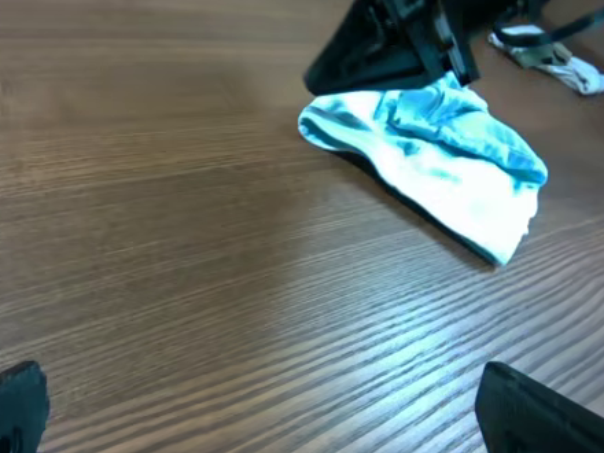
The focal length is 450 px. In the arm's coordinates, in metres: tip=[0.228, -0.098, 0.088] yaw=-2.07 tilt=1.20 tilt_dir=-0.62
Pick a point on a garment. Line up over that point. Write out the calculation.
Garment: pixel (446, 154)
Spot straight below the gripper: below the picture
Gap right in the picture ≈ 0.186 m
Gap up in the picture ≈ 0.250 m
Picture right, in the arm's axes = (cos(yaw), sin(yaw)) = (cos(-2.07), sin(-2.07)) = (-0.479, -0.878)
Picture up, in the arm's axes = (-sin(yaw), cos(yaw)) = (0.878, -0.479)
Move = gap right * picture right + gap up * picture up = 0.186 * (-0.479, -0.878) + 0.250 * (0.878, -0.479) = (0.130, -0.283) m
New position = tip + move = (0.228, -0.098) + (0.130, -0.283) = (0.358, -0.381) m
Distance to move = sqrt(0.130^2 + (-0.283)^2) = 0.311 m
Lined up already (within 0.02 m)? 0.311 >= 0.02, so no
